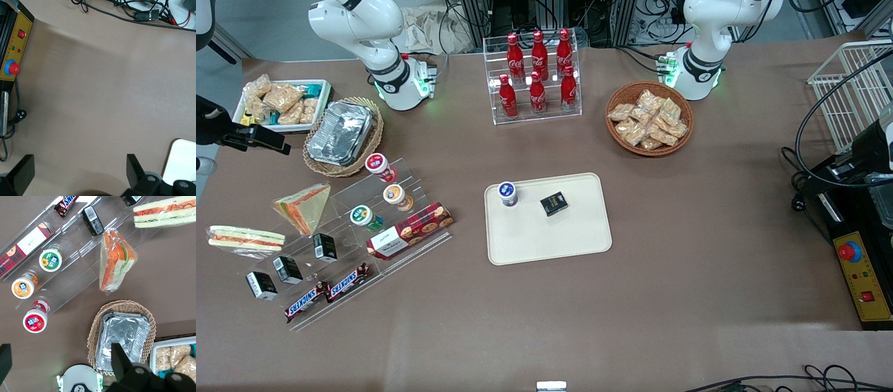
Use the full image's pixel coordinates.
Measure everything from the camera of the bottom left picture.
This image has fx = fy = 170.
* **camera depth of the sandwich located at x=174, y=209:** 34 centimeters
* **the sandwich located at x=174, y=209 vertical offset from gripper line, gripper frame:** up 18 centimeters
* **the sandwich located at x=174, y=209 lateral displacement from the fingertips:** right 21 centimeters
